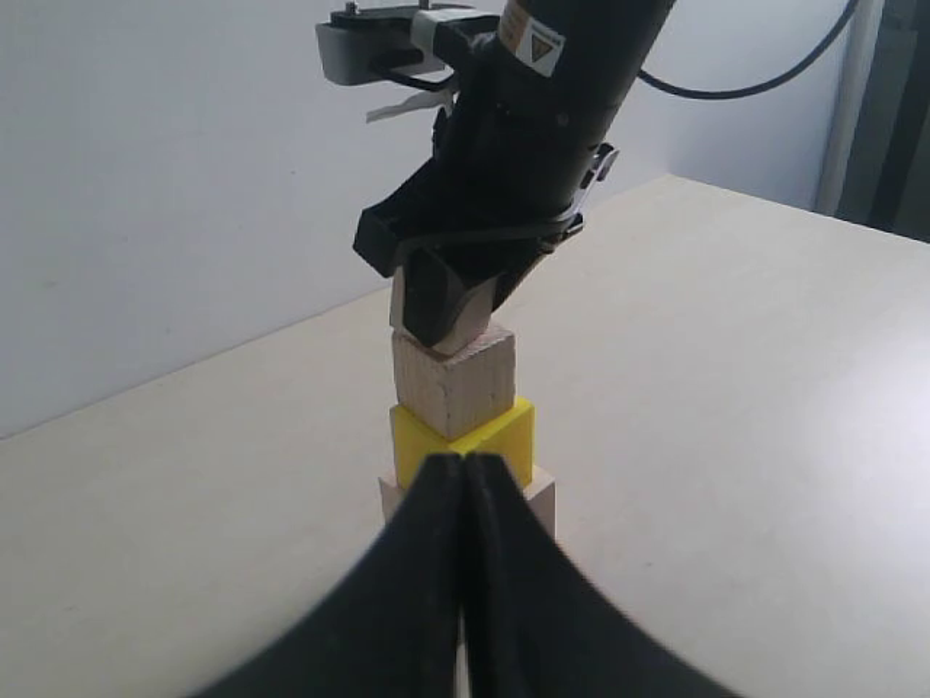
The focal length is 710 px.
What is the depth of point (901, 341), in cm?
70.2
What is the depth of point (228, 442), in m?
0.613
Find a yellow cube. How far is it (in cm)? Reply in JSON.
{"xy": [504, 436], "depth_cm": 40.2}
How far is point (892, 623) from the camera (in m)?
0.437
